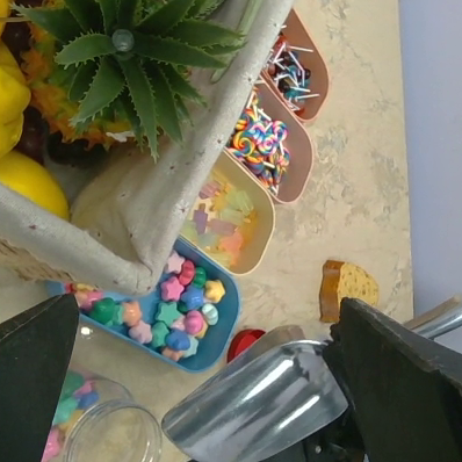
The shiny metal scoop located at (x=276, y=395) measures 5.9 cm across.
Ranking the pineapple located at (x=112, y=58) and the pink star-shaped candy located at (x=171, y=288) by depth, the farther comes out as the pink star-shaped candy.
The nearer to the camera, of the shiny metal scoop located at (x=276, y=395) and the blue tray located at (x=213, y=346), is the shiny metal scoop.
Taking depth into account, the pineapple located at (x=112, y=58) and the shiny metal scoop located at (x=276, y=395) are 18.6 cm apart.
